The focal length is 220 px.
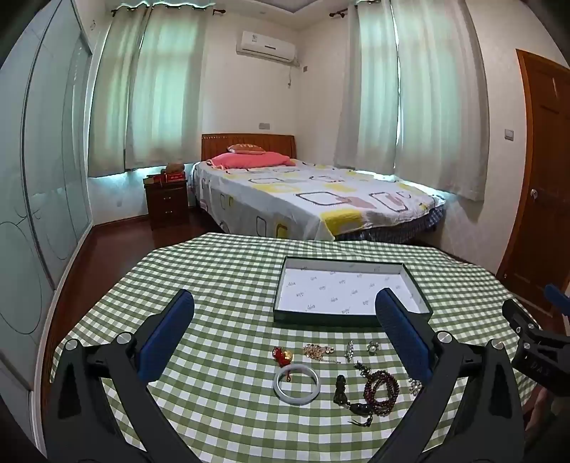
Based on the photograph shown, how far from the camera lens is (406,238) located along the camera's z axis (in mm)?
1277

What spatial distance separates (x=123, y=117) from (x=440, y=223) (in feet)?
10.666

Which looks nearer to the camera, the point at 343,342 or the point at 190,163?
the point at 343,342

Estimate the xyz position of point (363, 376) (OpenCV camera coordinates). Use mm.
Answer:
(123, 231, 275)

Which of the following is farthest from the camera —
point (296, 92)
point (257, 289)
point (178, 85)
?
point (296, 92)

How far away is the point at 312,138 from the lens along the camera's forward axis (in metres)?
2.776

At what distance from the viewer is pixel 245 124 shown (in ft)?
8.599

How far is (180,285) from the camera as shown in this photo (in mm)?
480

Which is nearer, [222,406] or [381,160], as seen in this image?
[222,406]

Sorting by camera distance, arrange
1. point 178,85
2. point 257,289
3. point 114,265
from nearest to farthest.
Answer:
point 257,289 < point 114,265 < point 178,85

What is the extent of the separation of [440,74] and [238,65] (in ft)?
7.735

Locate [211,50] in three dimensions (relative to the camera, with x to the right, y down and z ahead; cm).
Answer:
(-92.8, -223.7, 193.2)

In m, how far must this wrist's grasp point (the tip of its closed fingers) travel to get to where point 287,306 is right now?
0.330

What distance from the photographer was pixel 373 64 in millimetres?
1656

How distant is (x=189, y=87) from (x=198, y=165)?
0.959 metres

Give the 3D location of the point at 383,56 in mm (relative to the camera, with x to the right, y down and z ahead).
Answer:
(983, -1737, 1515)

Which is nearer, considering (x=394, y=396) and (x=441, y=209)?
(x=394, y=396)

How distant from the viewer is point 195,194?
7.568 feet

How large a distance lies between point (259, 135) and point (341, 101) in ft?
3.817

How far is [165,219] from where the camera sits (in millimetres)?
2057

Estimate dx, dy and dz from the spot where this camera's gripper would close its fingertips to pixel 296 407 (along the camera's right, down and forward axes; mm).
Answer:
(15, 211, 100)

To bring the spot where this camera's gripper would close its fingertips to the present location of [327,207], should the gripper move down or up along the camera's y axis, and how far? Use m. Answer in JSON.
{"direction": "up", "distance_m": 0.128}

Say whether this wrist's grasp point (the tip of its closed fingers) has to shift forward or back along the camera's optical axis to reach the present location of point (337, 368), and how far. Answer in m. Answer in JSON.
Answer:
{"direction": "forward", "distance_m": 0.165}

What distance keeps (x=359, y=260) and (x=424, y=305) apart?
0.218 metres

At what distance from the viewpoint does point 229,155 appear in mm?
2253

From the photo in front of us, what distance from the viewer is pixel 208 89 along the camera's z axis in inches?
84.97

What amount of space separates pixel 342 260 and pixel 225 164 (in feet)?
6.226
